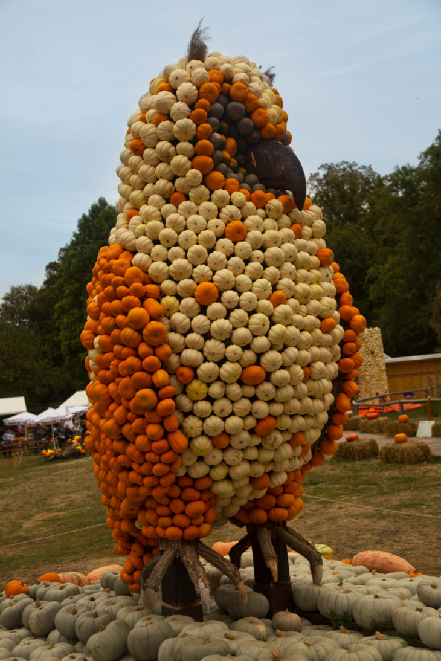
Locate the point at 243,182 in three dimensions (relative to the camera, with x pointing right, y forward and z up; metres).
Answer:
(0.17, 4.18, 1.09)

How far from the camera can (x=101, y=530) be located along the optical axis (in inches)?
376

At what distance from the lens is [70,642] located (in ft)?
13.6

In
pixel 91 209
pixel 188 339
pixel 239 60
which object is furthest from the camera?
pixel 91 209

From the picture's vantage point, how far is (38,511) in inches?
471

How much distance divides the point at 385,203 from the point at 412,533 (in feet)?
91.5

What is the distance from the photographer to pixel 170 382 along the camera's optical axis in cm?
361

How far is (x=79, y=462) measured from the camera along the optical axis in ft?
66.5

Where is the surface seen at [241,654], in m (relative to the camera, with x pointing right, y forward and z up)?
(0.12, 3.31, -1.90)

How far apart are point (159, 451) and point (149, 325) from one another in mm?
772

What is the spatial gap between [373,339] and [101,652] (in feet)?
73.2

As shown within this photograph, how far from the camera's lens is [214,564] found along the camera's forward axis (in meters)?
3.82

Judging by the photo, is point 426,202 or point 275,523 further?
point 426,202

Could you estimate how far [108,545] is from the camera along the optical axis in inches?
330

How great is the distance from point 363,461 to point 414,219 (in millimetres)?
21465

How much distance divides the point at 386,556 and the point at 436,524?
2.44m

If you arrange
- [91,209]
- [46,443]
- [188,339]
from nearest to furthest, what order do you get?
[188,339]
[46,443]
[91,209]

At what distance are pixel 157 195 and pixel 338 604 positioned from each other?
10.5 ft

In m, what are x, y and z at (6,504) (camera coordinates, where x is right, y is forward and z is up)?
(-5.02, 13.28, -4.08)

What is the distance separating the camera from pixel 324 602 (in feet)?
13.6

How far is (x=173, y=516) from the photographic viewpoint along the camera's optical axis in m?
3.69

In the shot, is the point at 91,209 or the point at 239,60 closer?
the point at 239,60

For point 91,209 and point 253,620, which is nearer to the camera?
point 253,620
